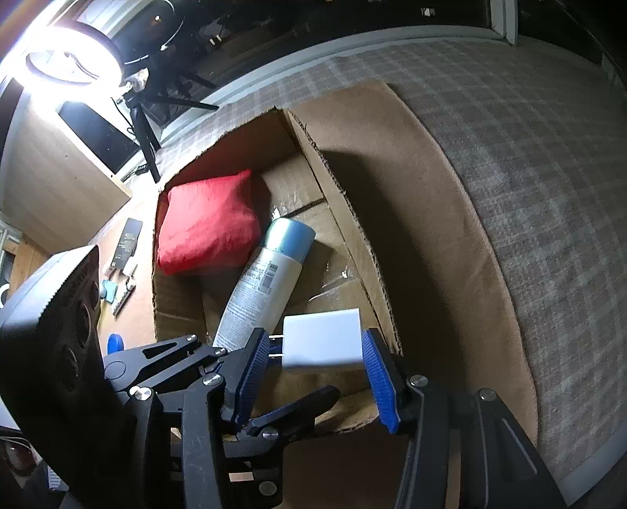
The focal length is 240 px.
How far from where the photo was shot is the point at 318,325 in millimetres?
130

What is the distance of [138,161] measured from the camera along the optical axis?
451mm

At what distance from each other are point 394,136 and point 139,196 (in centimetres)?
48.6

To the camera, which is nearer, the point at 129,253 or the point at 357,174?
the point at 357,174

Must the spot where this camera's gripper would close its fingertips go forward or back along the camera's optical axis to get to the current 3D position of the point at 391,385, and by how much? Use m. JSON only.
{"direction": "back", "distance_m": 0.052}

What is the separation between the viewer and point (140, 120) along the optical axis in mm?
287

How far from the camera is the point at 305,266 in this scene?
0.202 meters

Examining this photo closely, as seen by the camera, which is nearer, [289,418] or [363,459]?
[289,418]

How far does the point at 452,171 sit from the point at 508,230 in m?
0.074

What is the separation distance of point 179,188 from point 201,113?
32.4 centimetres

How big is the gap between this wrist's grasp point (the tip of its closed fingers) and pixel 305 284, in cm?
7.3

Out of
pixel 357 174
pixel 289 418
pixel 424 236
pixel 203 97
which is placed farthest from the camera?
pixel 203 97

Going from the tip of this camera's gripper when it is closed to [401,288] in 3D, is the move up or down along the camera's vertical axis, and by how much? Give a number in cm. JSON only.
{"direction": "up", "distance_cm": 2.4}

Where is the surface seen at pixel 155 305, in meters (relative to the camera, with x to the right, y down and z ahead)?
(-0.138, 0.029, 0.176)

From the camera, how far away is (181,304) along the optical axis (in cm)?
20.5

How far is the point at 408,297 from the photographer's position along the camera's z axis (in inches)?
6.62

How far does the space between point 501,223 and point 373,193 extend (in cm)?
11.9

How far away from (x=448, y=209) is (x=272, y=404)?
21.6 cm

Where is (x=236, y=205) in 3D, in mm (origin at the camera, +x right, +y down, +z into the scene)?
(-67, -57, 196)

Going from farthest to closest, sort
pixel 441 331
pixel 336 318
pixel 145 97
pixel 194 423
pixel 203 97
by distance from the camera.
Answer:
pixel 203 97
pixel 145 97
pixel 441 331
pixel 336 318
pixel 194 423

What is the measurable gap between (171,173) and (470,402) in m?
0.495

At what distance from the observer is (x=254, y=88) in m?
0.364

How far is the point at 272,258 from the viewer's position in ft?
0.585

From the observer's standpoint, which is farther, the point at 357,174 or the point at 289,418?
the point at 357,174

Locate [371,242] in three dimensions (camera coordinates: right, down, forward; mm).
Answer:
(46, -23, 191)

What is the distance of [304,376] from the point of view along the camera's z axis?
17.2 centimetres

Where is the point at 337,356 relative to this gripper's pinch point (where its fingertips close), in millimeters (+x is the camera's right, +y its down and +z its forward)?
(11, 8, -7)
